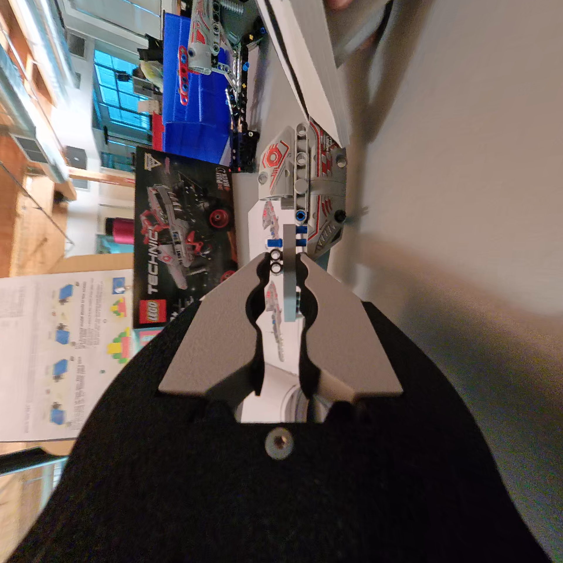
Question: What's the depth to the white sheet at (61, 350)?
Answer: 416 millimetres.

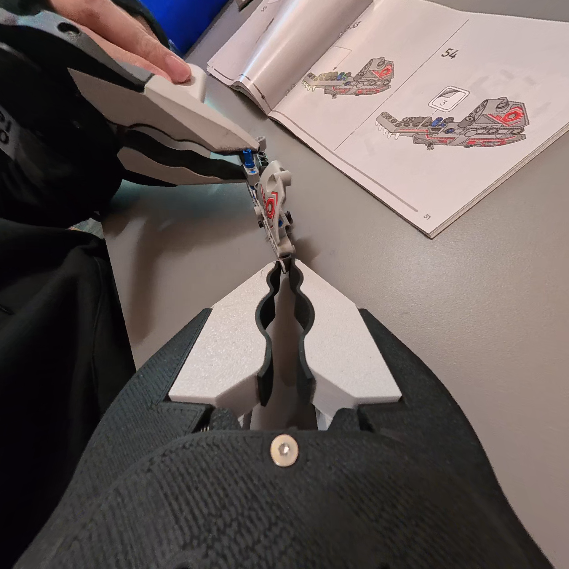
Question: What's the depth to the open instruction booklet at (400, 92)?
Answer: 165 millimetres.

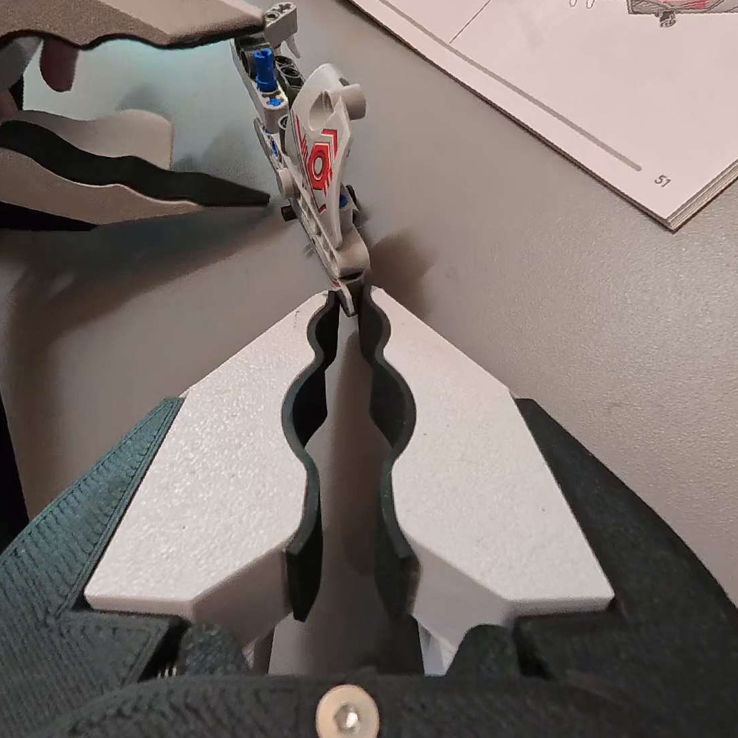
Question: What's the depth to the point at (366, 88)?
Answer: 189 millimetres.

